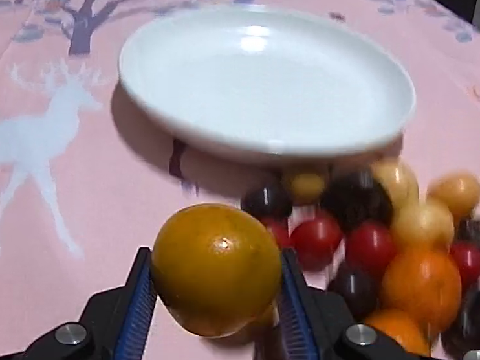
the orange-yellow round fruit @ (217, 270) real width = 0.035 meters
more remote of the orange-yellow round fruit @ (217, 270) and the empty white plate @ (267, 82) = The empty white plate
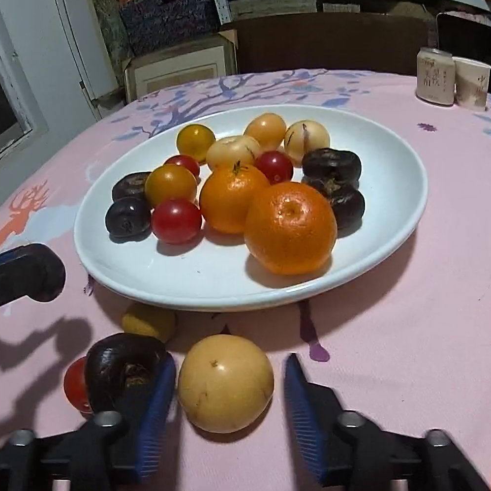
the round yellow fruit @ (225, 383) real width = 0.037 meters
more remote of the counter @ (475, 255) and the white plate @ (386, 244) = The counter
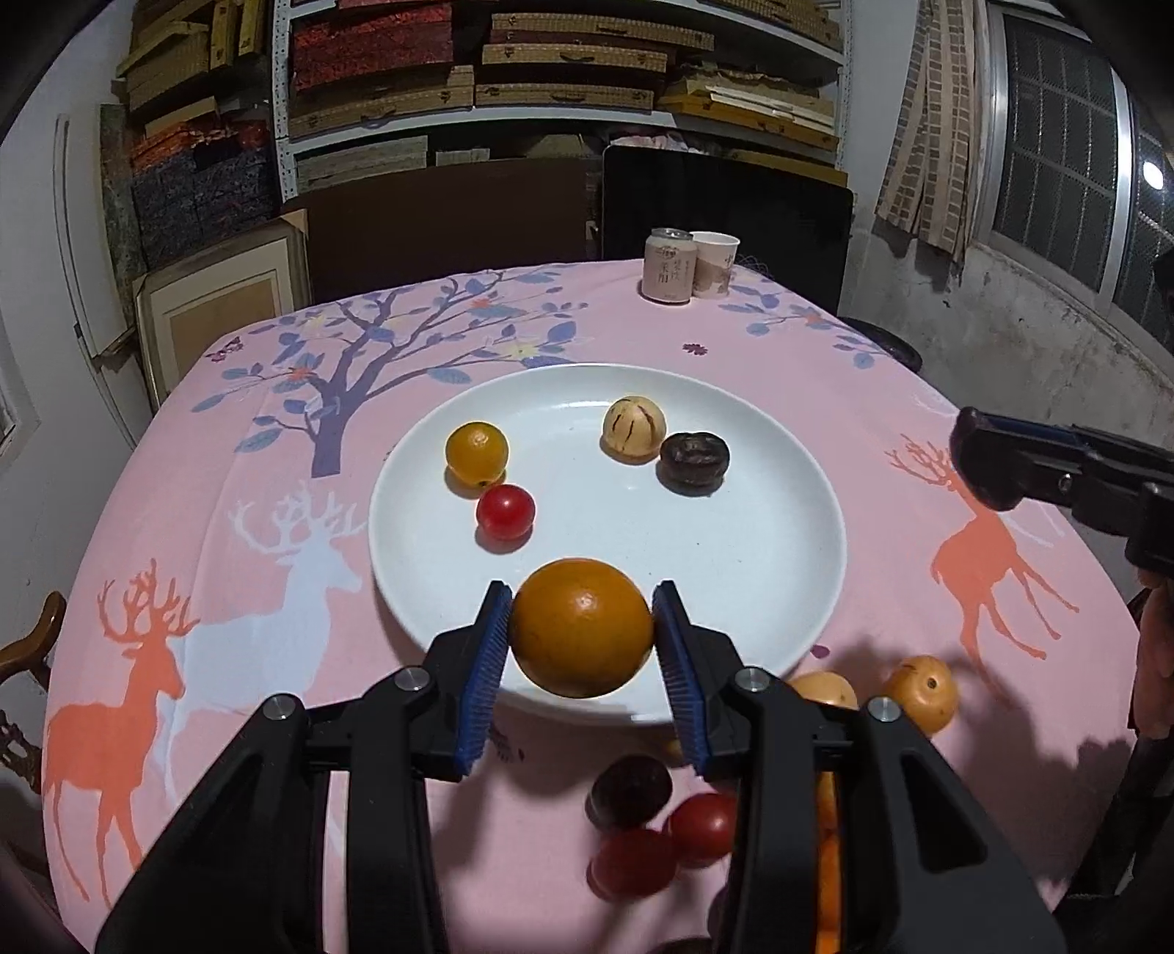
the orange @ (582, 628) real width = 0.036 meters
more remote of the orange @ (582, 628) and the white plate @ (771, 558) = The white plate
